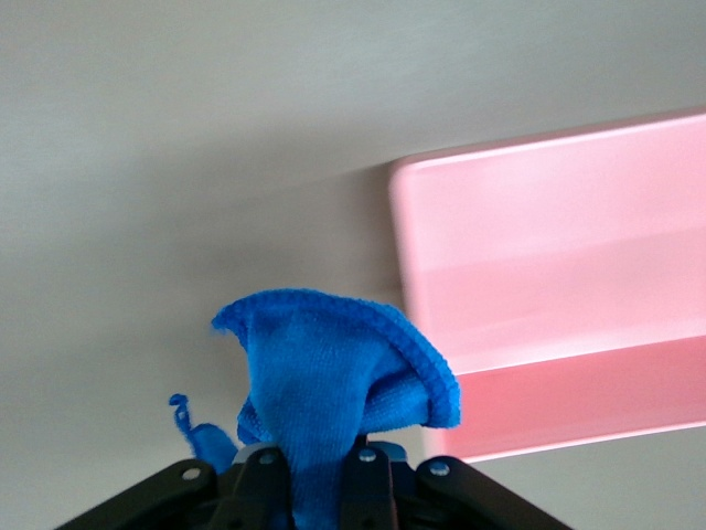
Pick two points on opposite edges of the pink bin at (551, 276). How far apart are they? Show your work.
Actual size ≈ 24.9 cm
Opposite edges: (545, 138), (586, 442)
Size in the image = √((586 − 545)² + (442 − 138)²) = 307 px
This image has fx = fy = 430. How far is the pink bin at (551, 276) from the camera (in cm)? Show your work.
Distance from the camera = focal length × actual size / size in the image = 430 × 24.9 / 307 = 34.9 cm
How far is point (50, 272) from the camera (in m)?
0.366
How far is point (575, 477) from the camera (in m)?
0.478
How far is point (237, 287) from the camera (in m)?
0.378
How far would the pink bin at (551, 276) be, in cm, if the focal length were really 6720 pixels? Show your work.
Distance from the camera = focal length × actual size / size in the image = 6720 × 24.9 / 307 = 545.0 cm
